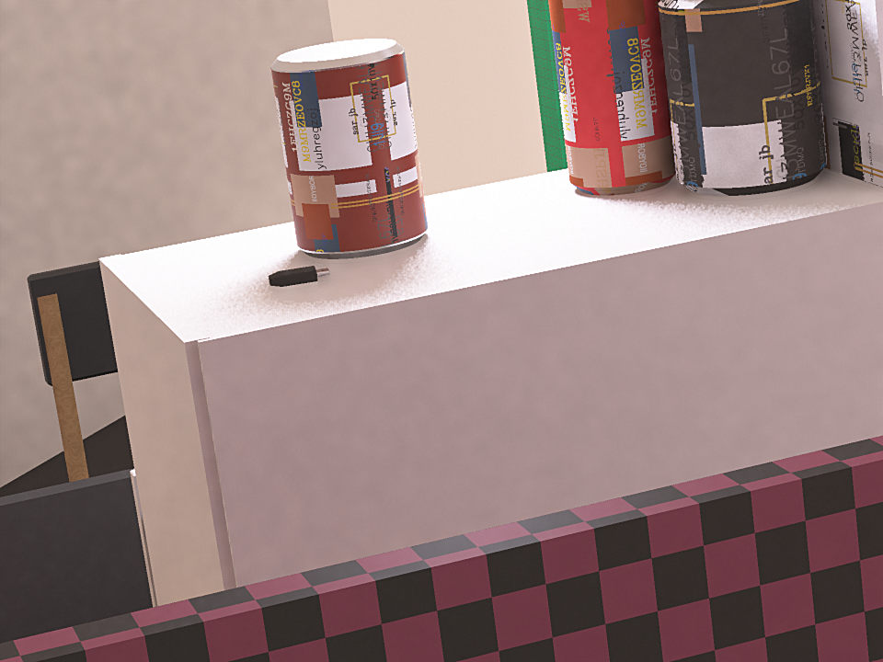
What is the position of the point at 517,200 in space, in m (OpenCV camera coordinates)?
(0.044, -0.076, 1.411)

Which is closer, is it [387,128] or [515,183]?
[387,128]

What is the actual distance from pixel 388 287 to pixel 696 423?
0.182 meters

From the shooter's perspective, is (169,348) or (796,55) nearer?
(169,348)

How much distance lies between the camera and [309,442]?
47.85 inches

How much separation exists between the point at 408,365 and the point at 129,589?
1.948 ft

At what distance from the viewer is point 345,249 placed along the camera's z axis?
1.317 metres

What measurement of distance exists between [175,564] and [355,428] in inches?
7.62

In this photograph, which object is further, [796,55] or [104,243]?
[104,243]

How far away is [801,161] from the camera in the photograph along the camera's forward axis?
1.343m

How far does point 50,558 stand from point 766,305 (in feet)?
2.169

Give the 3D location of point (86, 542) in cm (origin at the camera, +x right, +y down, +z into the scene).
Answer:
(-25.6, 15.2, 173.4)

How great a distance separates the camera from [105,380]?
5.639m

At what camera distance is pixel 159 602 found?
144.9 cm

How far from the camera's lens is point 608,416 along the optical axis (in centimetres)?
126.5

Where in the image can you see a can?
(349, 148)

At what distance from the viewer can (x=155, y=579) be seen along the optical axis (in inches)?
56.88

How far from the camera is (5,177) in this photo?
17.373ft
